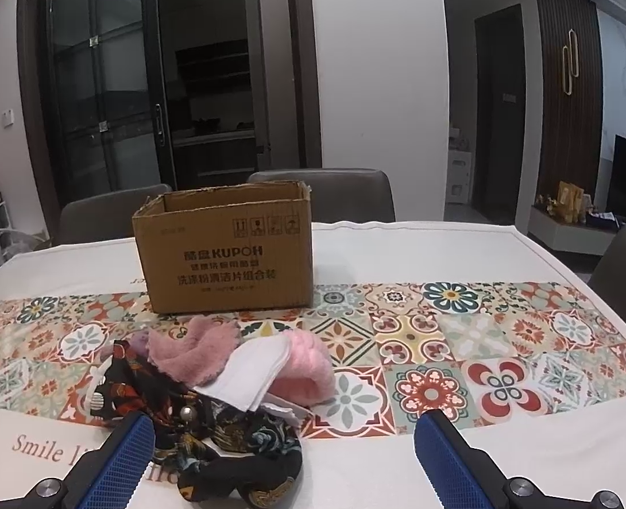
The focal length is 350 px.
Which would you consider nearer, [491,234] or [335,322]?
[335,322]

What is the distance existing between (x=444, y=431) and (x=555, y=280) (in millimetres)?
631

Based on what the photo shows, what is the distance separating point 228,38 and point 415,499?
3.757 m

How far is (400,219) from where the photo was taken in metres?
1.676

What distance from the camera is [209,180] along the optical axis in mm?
3512

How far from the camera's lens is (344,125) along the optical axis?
4.912 ft

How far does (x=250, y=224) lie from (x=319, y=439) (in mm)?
262

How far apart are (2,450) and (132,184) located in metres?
1.692

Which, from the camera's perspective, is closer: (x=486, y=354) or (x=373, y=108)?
(x=486, y=354)

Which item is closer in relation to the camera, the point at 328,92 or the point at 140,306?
the point at 140,306

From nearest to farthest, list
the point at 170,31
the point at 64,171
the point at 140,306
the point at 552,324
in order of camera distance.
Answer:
the point at 552,324 → the point at 140,306 → the point at 64,171 → the point at 170,31

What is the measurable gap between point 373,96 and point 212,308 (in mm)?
1307

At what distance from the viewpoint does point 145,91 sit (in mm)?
1488

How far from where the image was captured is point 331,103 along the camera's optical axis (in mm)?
1456

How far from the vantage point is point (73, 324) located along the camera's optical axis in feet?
1.505

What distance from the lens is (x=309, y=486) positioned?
0.240 metres

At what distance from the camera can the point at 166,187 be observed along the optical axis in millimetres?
850

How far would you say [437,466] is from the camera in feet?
0.282

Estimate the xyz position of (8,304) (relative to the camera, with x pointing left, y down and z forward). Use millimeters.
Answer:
(636, 73, 535)

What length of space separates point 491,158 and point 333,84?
248.5 centimetres

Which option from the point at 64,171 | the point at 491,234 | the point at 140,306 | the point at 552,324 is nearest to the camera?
the point at 552,324

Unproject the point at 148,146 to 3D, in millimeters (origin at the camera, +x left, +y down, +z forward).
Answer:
(814, -578, 1613)

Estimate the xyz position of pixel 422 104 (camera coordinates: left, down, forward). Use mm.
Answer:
(-495, -687, 1451)
